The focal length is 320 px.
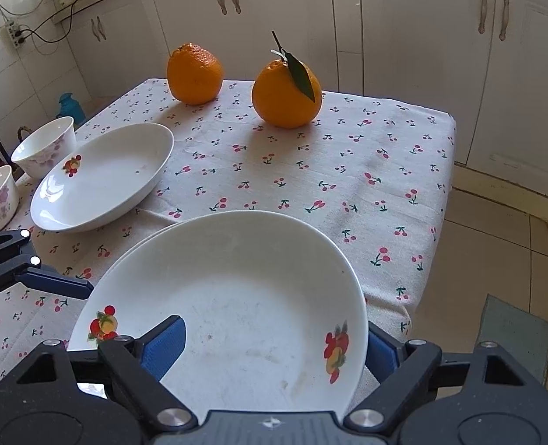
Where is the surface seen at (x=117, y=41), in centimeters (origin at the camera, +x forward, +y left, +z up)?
(130.0, 75.9, 91.0)

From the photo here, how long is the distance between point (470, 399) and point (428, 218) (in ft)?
0.735

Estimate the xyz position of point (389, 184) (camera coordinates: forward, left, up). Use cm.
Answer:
(28.7, -10.6, 3.6)

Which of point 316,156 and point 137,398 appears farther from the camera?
point 316,156

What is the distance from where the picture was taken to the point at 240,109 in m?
0.419

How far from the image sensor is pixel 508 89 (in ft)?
2.269

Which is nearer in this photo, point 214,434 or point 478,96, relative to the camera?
point 214,434

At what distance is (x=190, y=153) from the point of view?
1.181ft

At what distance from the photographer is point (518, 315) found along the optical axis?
0.674 meters

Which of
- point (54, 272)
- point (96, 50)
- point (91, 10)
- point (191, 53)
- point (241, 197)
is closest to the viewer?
point (54, 272)

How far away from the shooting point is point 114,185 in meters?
0.341

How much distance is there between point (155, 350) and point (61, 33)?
2079 millimetres

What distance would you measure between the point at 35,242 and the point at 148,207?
0.154 metres

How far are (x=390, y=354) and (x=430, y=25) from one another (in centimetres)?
93.3

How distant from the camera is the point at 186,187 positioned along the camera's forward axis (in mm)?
317

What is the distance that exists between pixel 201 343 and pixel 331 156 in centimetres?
22.7

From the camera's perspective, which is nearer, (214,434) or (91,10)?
(214,434)

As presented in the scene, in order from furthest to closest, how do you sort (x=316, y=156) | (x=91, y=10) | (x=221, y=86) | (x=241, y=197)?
(x=91, y=10), (x=221, y=86), (x=316, y=156), (x=241, y=197)

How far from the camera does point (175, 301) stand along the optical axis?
0.187 m

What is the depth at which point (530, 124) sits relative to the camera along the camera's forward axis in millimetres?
713

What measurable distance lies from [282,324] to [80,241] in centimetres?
23.8

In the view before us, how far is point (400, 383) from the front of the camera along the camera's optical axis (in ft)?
0.217

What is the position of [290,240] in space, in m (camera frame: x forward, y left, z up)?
(0.173, -0.009, -0.009)
